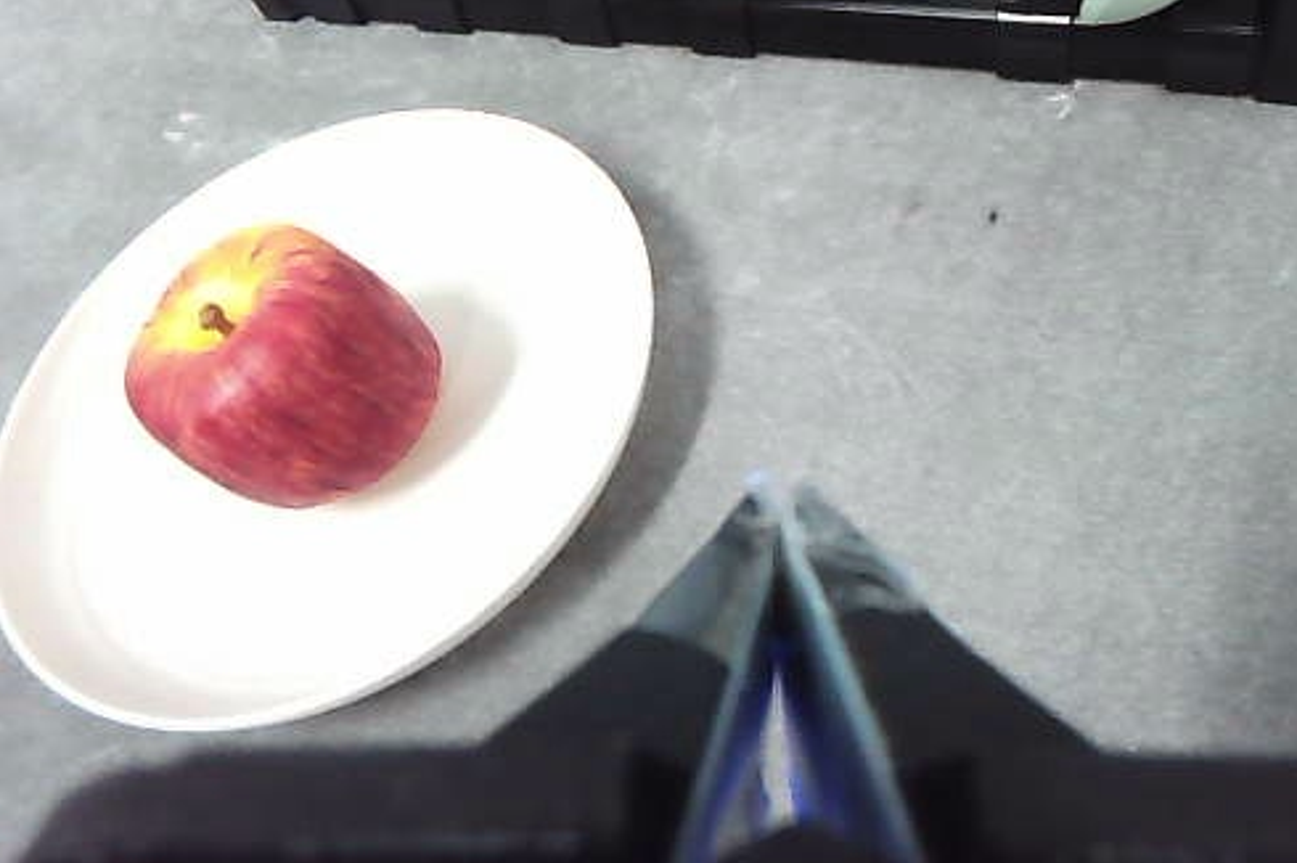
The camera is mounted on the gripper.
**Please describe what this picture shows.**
The picture shows a red and yellow apple on a white plate resting on a grey surface, with a gripper in the foreground and part of a black object along the top edge.

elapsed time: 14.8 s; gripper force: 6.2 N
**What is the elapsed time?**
14.8 s

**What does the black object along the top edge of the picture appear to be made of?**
It appears to be made of plastic.

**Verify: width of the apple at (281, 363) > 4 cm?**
yep

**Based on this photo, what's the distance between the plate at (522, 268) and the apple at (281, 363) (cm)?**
9.1

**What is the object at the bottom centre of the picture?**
It is a gripper with two fingers that meet at their tips.

